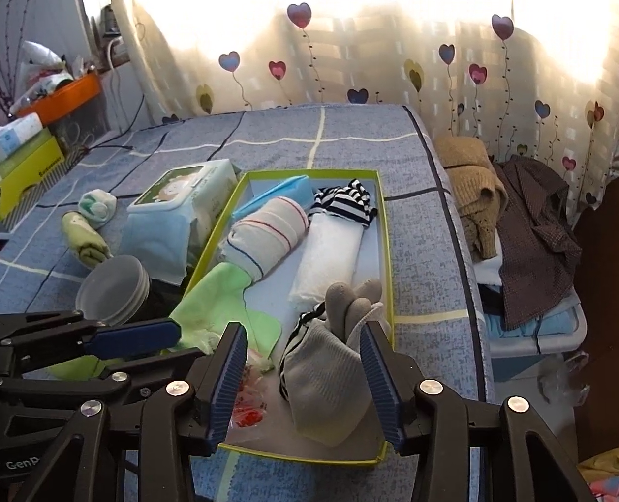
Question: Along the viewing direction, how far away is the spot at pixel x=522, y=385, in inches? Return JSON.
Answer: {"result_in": 27.9}

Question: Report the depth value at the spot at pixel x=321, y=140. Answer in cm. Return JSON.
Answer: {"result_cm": 46.0}

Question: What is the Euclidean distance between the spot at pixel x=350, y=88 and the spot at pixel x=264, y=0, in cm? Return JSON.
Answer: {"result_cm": 28.8}

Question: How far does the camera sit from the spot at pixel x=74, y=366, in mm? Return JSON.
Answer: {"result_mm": 152}

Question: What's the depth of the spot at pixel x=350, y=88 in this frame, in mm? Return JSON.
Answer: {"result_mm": 590}

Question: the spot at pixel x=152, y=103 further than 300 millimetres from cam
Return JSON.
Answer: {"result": true}

